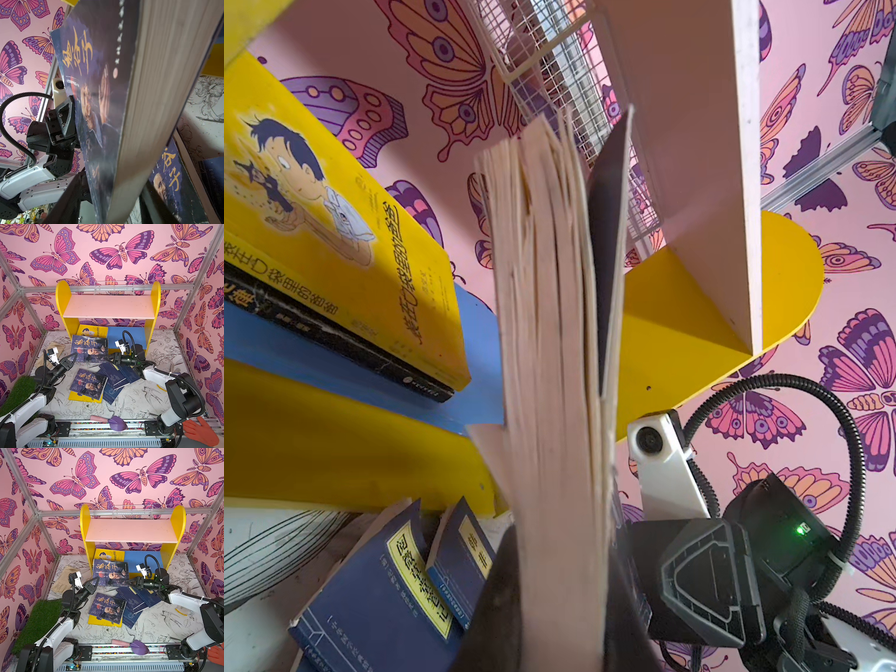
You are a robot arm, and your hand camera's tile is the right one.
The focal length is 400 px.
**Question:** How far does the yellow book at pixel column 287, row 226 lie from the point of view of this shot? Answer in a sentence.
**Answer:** The distance from the camera to the yellow book at pixel column 287, row 226 is 203 mm.

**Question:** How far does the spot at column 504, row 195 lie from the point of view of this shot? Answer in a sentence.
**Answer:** The distance from the camera to the spot at column 504, row 195 is 76 mm.

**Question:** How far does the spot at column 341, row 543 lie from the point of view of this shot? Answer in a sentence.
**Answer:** The distance from the camera to the spot at column 341, row 543 is 338 mm.

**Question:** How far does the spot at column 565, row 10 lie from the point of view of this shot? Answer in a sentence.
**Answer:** The distance from the camera to the spot at column 565, row 10 is 411 mm.

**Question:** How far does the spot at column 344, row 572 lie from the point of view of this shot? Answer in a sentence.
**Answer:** The distance from the camera to the spot at column 344, row 572 is 278 mm.

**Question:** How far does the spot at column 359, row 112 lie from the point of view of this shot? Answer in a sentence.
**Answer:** The distance from the camera to the spot at column 359, row 112 is 432 mm.

